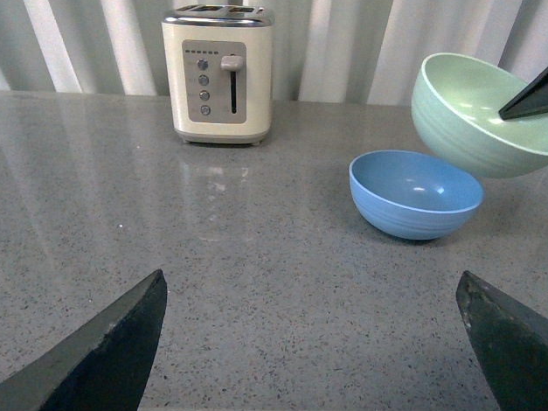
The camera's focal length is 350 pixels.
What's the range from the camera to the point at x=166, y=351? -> Approximately 24.2 cm
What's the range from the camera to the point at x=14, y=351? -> Approximately 23.9 cm
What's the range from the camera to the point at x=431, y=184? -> Approximately 40.4 cm
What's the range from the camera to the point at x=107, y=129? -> Approximately 60.1 cm
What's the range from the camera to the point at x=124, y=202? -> Approximately 40.5 cm
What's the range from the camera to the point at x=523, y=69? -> Approximately 74.1 cm
